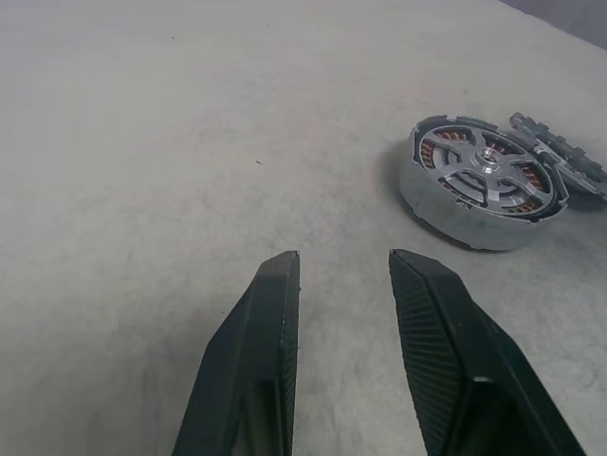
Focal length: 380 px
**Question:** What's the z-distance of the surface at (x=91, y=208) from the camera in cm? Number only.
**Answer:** 16.2

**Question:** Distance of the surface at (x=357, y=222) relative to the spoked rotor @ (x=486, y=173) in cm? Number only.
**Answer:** 7.3

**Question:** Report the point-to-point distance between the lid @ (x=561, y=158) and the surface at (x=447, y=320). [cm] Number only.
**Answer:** 21.7

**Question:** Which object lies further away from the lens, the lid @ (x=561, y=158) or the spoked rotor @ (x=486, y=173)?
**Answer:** lid

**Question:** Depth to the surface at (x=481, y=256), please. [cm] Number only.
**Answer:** 19.1

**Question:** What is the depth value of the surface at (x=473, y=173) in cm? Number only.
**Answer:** 19.1

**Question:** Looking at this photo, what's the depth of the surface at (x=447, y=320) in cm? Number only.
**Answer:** 6.8

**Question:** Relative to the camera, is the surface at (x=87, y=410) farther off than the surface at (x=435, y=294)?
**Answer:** yes

